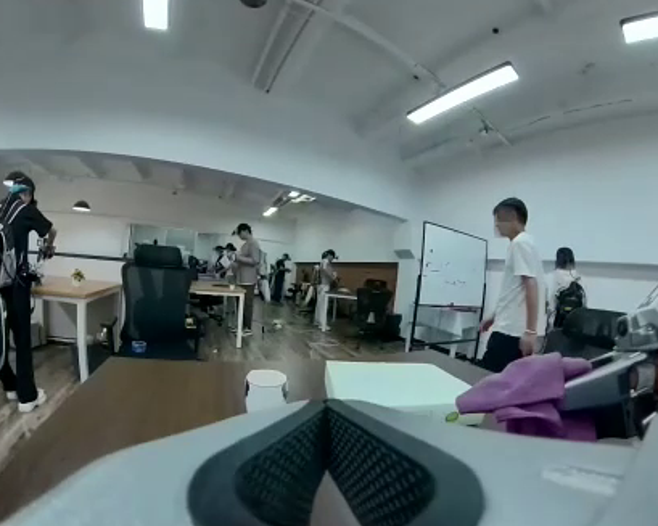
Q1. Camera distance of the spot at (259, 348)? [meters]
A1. 2.920 m

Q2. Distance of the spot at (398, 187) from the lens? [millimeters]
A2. 3952 mm

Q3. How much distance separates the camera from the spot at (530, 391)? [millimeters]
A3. 167 mm

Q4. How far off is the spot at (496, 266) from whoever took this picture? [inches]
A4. 114.0 in

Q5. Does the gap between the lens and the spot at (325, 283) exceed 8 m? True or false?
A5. False

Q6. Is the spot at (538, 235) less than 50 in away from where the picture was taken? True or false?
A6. False

